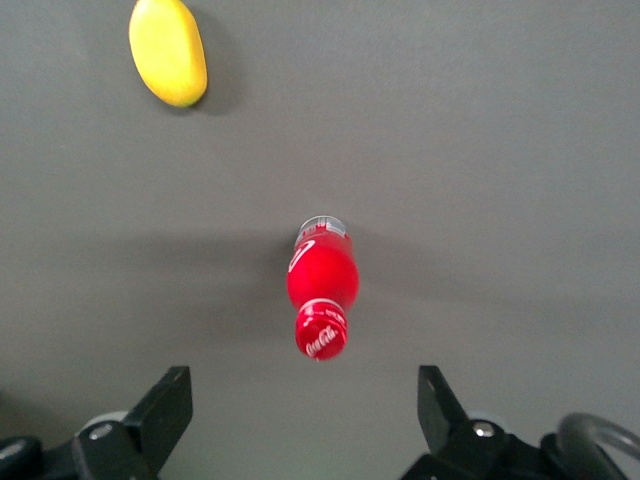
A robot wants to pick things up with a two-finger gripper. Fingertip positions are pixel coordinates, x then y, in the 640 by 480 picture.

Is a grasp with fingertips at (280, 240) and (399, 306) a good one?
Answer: No

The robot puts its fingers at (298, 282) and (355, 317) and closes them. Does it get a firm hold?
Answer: Yes

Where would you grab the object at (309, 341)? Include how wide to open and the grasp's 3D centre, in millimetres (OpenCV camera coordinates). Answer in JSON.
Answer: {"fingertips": [[277, 309], [363, 309]], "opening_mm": 44, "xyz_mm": [-2, 36, 200]}

